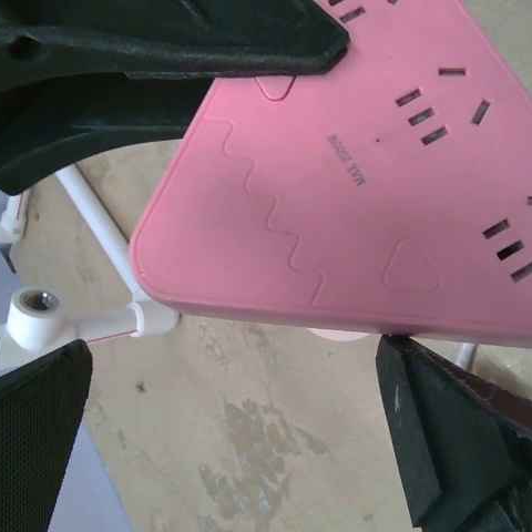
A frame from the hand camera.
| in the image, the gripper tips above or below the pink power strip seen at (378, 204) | Below |
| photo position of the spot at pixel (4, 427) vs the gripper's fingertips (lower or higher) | Lower |
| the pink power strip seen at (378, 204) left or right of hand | Right |
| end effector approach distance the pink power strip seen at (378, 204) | 11 millimeters |
